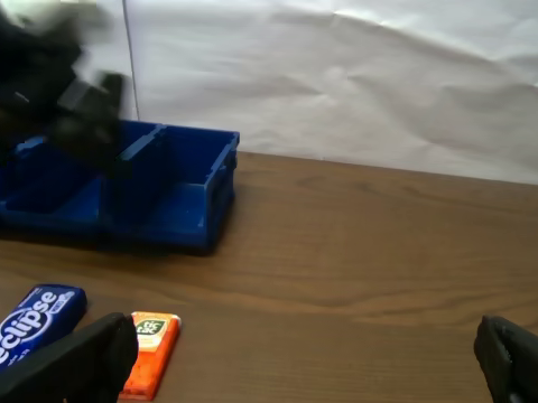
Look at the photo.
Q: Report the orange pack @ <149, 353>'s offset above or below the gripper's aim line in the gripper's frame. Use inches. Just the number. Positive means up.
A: -5.4
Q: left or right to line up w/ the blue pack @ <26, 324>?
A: left
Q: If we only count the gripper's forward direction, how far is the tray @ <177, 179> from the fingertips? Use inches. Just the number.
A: 14.4
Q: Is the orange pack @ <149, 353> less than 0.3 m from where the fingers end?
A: yes
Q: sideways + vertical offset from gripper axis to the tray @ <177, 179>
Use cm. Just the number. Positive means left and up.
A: +18.2, -12.7
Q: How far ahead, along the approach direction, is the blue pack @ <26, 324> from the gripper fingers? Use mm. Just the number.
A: 106
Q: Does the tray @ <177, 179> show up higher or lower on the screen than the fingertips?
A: higher
